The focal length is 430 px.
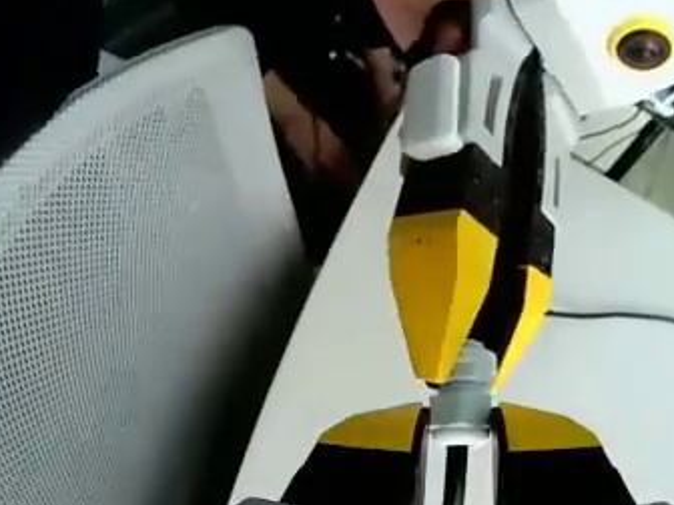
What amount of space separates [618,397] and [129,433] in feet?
1.377

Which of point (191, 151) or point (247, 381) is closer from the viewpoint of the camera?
point (191, 151)

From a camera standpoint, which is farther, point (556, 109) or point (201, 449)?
point (201, 449)

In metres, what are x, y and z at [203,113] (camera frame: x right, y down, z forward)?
(-0.096, -0.092, 0.274)

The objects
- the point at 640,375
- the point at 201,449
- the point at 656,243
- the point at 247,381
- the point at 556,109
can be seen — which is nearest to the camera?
the point at 556,109

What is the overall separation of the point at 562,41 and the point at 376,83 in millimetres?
747

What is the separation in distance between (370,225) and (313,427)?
0.189 m

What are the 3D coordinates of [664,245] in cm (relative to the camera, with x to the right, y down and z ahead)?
(47.3, 0.3, 48.6)

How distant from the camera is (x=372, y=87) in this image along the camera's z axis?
2.664 ft

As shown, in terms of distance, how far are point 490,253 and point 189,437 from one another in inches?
9.81

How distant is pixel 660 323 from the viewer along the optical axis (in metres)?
0.398

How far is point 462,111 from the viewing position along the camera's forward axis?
11.2 cm

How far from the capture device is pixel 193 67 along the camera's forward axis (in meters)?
0.247

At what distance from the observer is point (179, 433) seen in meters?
0.261

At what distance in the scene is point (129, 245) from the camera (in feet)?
0.820

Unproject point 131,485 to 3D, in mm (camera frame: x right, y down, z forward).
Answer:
(-146, 154, 227)

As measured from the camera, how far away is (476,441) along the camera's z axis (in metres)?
0.105

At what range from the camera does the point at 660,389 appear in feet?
1.131

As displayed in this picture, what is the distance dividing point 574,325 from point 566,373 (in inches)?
2.31

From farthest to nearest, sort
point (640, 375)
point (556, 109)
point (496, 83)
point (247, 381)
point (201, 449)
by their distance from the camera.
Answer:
point (640, 375)
point (247, 381)
point (201, 449)
point (556, 109)
point (496, 83)

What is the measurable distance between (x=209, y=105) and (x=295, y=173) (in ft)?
1.285

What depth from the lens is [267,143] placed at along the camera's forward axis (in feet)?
1.106
